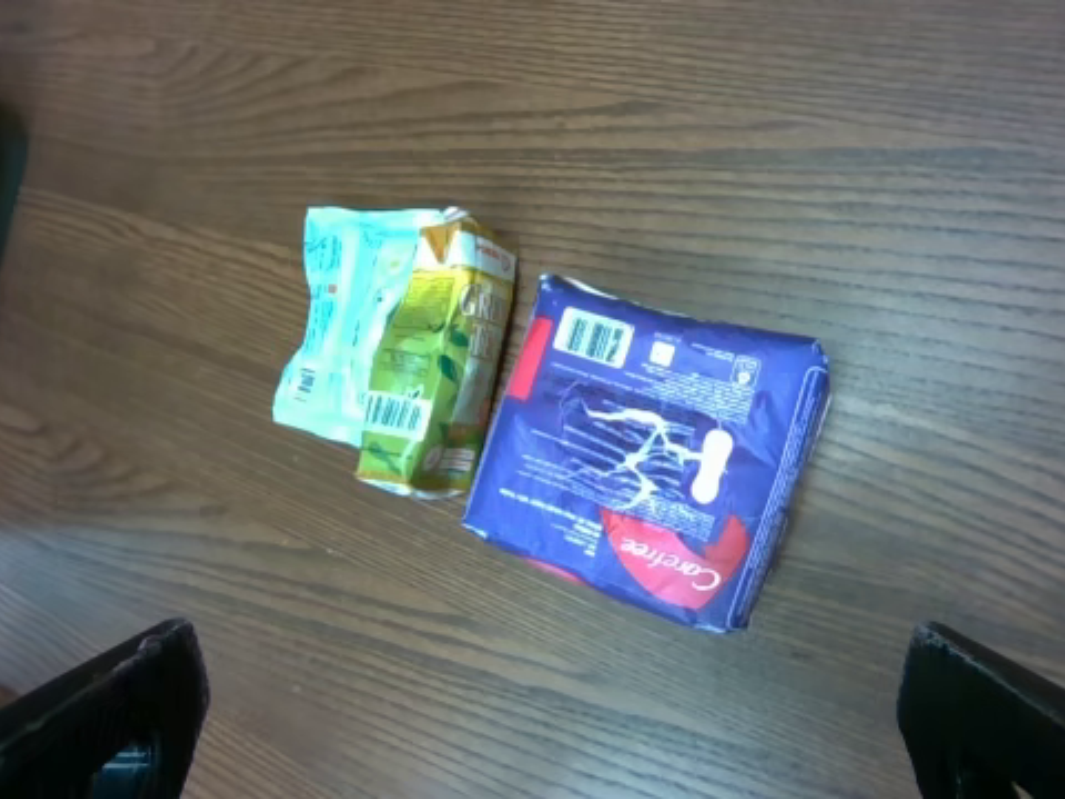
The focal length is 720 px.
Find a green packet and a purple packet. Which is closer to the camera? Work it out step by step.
Green packet: pixel (444, 334), depth ≈ 34.0 cm
Purple packet: pixel (660, 411), depth ≈ 29.1 cm
Compare the depths: 29.1 < 34.0
Answer: purple packet
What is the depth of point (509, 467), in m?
0.314
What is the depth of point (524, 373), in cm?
31.5
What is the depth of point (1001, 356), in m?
0.300
